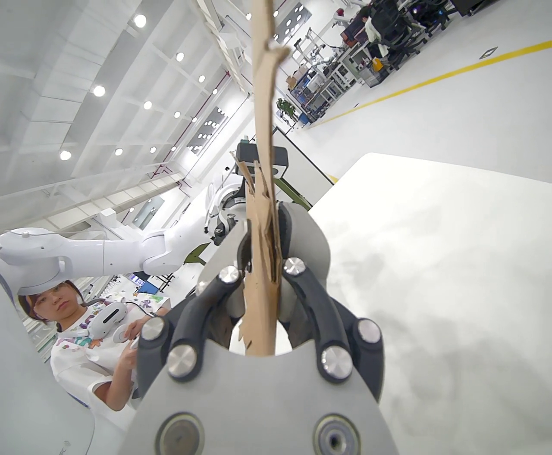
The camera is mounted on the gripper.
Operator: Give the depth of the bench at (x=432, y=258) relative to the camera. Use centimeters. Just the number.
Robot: 24.8
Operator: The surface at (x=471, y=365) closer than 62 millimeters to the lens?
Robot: No.
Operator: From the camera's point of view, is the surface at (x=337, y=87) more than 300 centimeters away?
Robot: Yes.
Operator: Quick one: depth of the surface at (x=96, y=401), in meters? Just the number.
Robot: 0.554
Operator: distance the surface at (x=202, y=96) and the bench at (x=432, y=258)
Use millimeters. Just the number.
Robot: 7271
